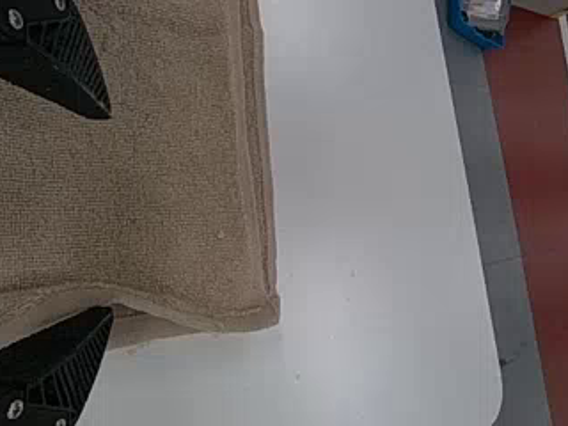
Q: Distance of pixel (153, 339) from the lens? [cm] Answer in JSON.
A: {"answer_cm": 21.6}
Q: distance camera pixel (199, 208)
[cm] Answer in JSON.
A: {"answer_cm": 23.5}
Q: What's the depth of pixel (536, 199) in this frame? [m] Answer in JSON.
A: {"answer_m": 1.978}
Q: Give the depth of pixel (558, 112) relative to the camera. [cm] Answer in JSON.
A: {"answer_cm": 222.6}
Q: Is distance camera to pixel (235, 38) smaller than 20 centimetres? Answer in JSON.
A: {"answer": false}
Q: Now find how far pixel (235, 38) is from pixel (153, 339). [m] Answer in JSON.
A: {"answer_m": 0.203}
